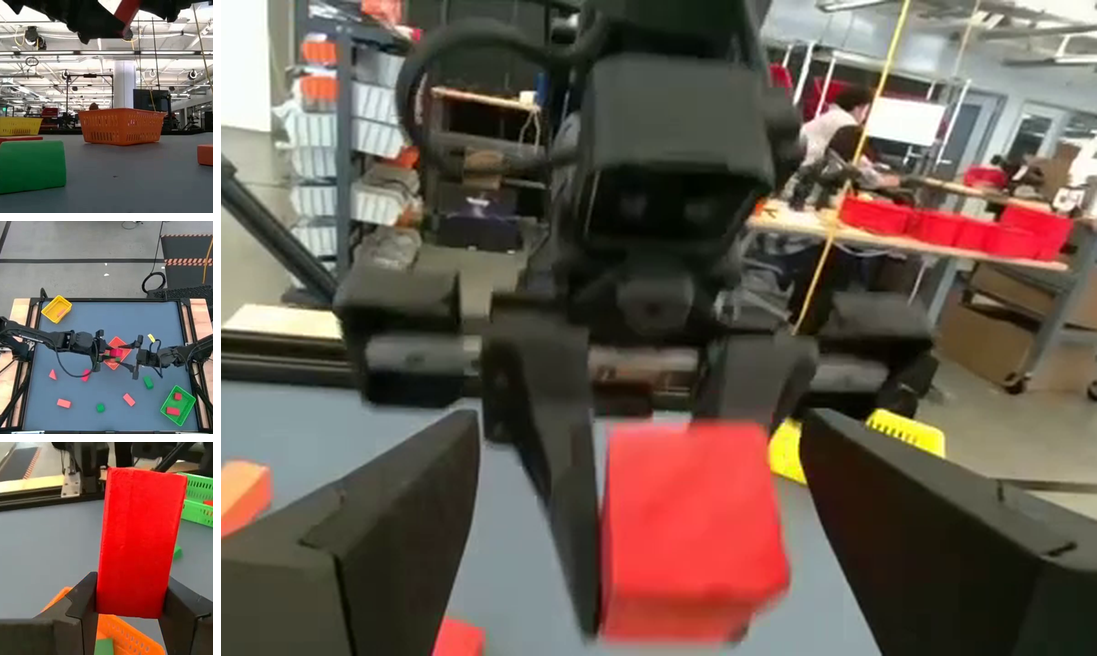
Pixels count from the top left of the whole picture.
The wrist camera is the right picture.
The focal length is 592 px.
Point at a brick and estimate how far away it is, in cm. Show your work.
Location: (693, 526)
Endpoints: (604, 533), (782, 533)
Apparent size = 782 - 604 = 178 px
Physical size ≈ 3.0 cm
Depth = focal length × physical size / apparent size = 592 × 3.0 / 178 = 10.0 cm
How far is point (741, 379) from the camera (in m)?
0.16
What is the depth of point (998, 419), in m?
2.76
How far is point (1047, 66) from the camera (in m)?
4.11
